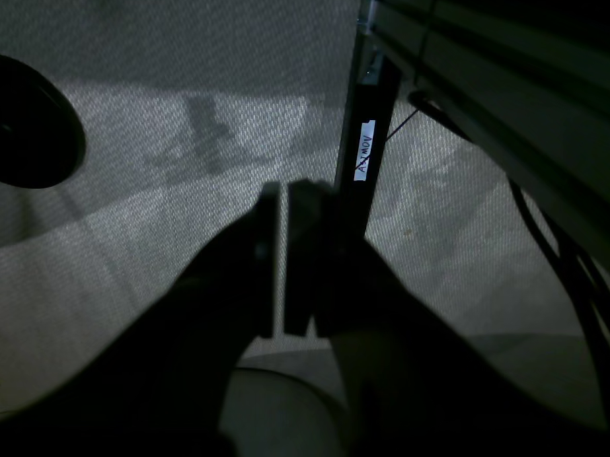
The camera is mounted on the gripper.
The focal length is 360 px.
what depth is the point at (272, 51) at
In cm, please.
53.7cm
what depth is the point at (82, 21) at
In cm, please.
51.0cm
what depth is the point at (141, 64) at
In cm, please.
54.5cm
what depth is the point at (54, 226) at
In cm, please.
71.2cm
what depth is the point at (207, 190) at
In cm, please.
67.3cm
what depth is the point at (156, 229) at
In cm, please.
72.2cm
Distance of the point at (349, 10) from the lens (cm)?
51.0cm
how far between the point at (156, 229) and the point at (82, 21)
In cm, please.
36.8cm
